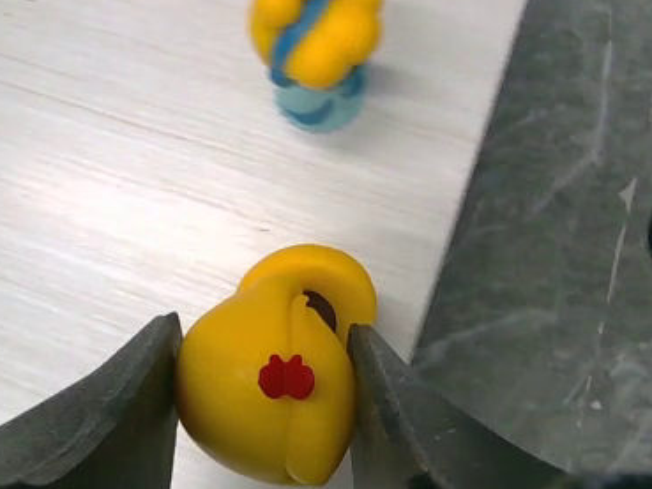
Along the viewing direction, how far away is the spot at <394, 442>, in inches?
About 3.3 in.

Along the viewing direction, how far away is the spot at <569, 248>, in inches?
About 21.0 in.

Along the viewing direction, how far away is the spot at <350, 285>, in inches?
About 6.0 in.

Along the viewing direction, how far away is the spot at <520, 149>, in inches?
About 21.6 in.

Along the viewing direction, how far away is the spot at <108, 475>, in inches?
About 3.3 in.

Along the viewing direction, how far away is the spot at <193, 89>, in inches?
About 7.9 in.

